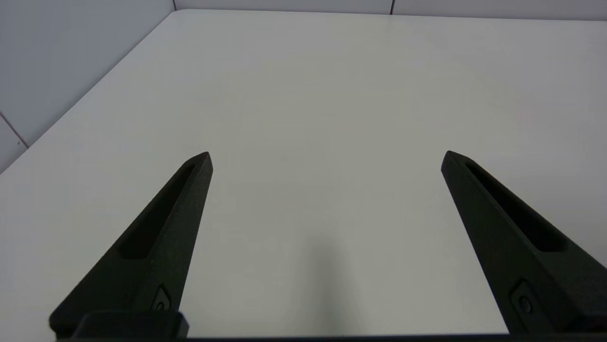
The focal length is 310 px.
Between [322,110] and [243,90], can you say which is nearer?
[322,110]

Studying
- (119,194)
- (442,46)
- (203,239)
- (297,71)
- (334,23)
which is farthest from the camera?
(334,23)

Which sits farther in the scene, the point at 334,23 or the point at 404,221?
the point at 334,23

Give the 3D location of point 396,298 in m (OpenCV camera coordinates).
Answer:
(0.053, 0.073, 0.182)

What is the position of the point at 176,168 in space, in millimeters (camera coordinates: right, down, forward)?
(-112, -6, 260)

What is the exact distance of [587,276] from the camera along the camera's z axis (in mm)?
67

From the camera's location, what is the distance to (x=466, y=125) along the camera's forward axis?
0.31 metres

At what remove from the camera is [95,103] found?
331 mm

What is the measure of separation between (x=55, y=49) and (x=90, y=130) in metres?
0.10

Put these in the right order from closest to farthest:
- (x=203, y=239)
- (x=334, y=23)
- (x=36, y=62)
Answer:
(x=203, y=239)
(x=36, y=62)
(x=334, y=23)

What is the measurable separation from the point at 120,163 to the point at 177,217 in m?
0.22

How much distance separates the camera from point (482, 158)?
0.28m

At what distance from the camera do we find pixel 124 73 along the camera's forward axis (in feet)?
1.25

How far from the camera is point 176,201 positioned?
9.3 cm

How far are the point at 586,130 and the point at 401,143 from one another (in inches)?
7.76

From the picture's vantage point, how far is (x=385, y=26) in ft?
1.71

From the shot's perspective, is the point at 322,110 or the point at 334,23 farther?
the point at 334,23

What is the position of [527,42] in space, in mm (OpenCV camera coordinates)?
(350, -212, 484)

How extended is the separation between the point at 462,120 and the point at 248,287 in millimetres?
268

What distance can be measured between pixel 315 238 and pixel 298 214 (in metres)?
0.02

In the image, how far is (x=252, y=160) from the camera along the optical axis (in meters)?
0.27

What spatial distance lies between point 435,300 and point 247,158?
179 millimetres

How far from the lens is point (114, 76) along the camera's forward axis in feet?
1.24
